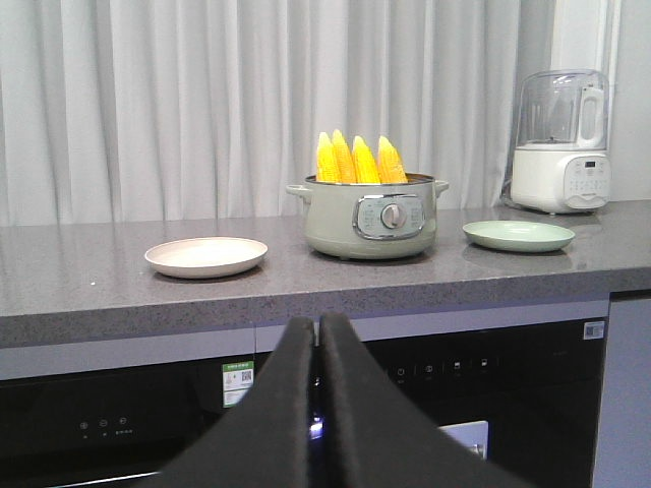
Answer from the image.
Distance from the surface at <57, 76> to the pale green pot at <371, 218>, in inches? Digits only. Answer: 33.7
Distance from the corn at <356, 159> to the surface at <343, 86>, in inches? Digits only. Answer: 14.4
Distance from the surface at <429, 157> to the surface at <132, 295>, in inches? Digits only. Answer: 36.4
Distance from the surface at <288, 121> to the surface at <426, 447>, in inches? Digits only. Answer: 49.1
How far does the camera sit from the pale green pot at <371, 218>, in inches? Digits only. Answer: 31.9
